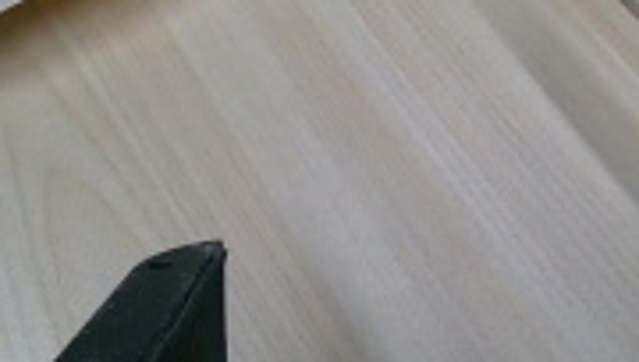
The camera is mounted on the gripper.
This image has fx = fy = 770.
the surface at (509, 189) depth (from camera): 0.158 m
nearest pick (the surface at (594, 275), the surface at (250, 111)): The surface at (594, 275)
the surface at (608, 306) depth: 0.142 m
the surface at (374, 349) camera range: 0.143 m
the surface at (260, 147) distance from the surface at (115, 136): 0.033 m
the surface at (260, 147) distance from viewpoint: 0.171 m
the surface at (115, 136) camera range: 0.176 m
